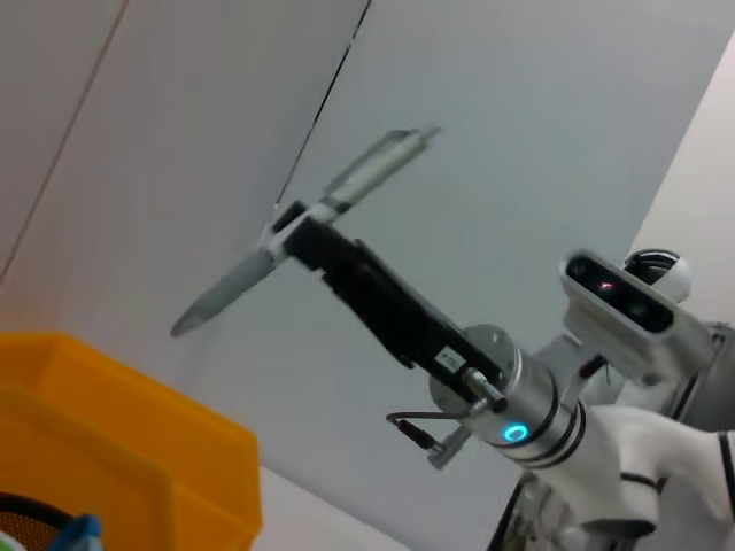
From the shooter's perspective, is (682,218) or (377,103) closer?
(377,103)

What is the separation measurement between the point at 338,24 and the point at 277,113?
140 mm

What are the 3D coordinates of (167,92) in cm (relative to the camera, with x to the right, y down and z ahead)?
(-15.7, -15.3, 57.5)

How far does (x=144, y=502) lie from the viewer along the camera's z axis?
0.402 metres

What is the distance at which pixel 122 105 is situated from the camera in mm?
529

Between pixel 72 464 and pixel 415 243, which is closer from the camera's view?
pixel 72 464

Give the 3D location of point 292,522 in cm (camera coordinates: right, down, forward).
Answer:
(-7.0, 25.7, 73.8)

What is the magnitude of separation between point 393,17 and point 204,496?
59.7 centimetres

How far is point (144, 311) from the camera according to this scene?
2.345 feet

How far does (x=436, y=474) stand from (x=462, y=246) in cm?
26.8

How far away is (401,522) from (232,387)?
0.259 metres

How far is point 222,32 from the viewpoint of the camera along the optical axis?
0.611 meters

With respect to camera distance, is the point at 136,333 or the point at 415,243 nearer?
the point at 136,333

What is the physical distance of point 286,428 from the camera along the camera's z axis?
850mm

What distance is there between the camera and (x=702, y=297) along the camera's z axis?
7.394 ft

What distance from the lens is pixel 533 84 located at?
0.813m

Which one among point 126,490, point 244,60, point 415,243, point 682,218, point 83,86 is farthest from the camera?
point 682,218

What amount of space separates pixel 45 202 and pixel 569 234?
55.2 cm

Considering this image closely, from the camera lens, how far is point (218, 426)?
53.0 centimetres

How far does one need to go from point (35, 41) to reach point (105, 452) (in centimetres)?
24.8

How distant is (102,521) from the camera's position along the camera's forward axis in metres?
0.407

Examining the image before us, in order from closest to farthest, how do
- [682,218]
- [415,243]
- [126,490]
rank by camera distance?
[126,490]
[415,243]
[682,218]

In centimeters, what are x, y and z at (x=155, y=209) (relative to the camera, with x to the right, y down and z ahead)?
(-18.6, -6.3, 64.2)
